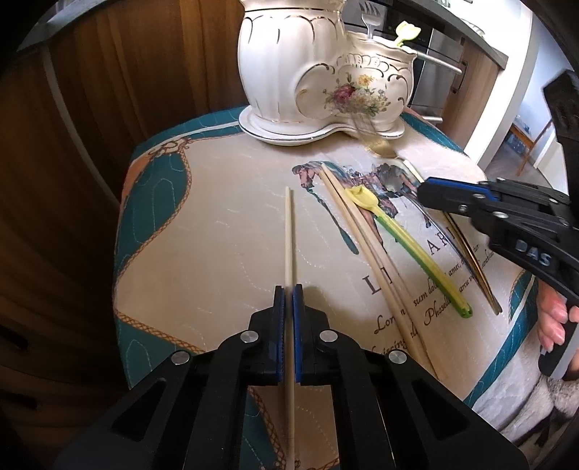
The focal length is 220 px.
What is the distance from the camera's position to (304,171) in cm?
18.7

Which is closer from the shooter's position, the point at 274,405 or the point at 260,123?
the point at 274,405

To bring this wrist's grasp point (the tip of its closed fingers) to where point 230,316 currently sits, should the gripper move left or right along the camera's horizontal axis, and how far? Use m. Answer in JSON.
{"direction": "left", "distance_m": 0.034}

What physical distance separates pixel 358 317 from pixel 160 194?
0.179 meters

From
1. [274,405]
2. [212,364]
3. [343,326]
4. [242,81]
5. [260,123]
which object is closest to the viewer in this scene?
[212,364]

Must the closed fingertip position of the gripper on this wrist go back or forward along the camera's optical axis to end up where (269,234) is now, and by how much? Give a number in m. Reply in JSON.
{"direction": "forward", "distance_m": 0.021}

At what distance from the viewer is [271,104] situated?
6.26 inches

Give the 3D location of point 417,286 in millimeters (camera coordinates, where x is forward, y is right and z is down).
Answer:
(132, 87, 32)

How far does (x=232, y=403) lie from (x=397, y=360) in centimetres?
5.5

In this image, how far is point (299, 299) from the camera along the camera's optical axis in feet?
0.347

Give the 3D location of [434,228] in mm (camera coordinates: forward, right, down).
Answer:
(160, 122, -9)

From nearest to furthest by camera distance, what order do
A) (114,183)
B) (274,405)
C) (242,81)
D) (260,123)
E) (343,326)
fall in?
1. (274,405)
2. (343,326)
3. (242,81)
4. (260,123)
5. (114,183)

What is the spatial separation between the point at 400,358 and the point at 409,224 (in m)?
0.126

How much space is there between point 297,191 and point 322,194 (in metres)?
0.020

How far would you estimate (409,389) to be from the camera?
4.8cm

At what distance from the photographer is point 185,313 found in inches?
4.64

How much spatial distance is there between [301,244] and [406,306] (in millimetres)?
82

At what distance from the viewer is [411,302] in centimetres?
12.6

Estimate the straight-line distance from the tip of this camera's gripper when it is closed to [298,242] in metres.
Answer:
0.038

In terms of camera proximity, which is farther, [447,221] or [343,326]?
[447,221]

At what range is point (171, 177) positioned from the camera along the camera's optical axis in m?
0.175

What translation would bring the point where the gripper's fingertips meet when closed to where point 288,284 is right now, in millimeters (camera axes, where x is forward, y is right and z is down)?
(2, -1, -7)

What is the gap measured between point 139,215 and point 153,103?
11.65 inches

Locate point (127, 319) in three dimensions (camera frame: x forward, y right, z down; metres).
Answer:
(0.109, -0.105, 0.052)

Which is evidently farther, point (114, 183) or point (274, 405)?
point (114, 183)

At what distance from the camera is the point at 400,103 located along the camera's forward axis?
0.536 ft

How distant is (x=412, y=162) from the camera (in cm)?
20.8
